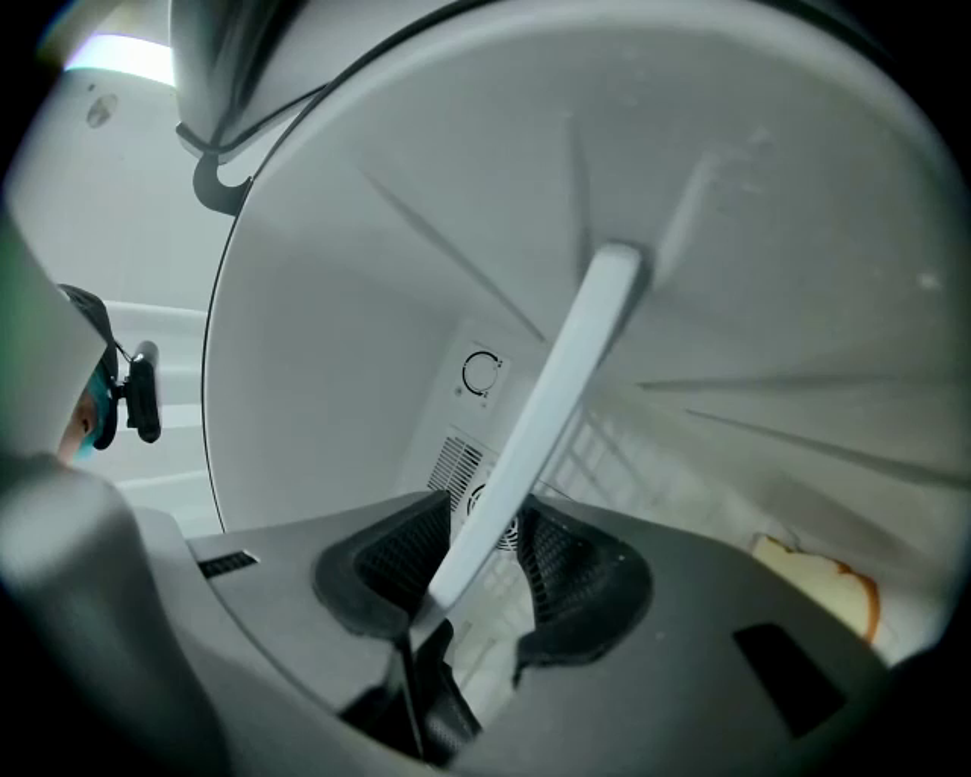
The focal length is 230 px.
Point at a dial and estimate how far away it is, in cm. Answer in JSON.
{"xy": [480, 371], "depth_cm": 23.0}
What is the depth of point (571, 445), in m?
0.188
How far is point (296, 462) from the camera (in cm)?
14.5
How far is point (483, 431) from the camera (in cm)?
23.0
